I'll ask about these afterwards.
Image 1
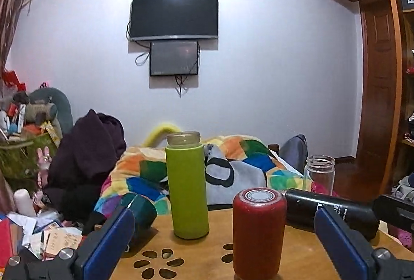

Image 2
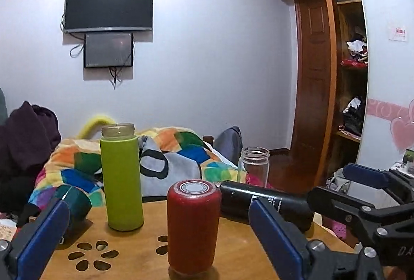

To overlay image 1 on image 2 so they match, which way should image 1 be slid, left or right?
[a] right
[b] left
b
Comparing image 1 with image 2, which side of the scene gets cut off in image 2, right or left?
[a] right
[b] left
b
